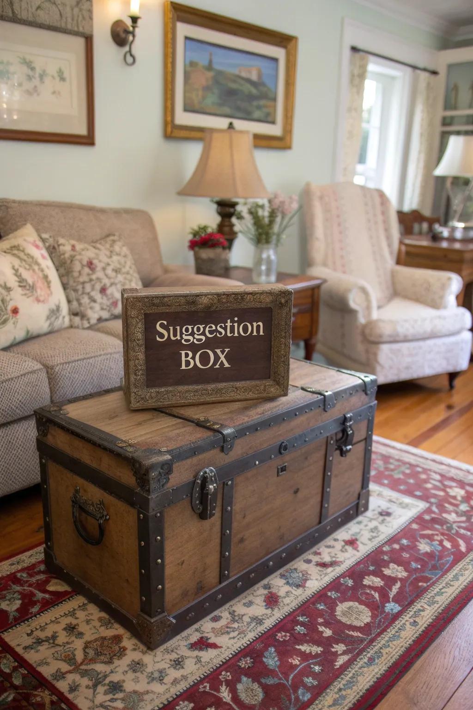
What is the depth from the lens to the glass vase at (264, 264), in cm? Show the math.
Edges: (265, 244), (264, 284)
Actual size across the view ~ 19.0 cm
Size in pixels = sqrt((265 - 264)**2 + (284 - 244)**2) = 40 px
Focal length ~ 600 px
Distance = focal length * actual size / size in pixels = 600 * 19.0 / 40 = 285.0 cm
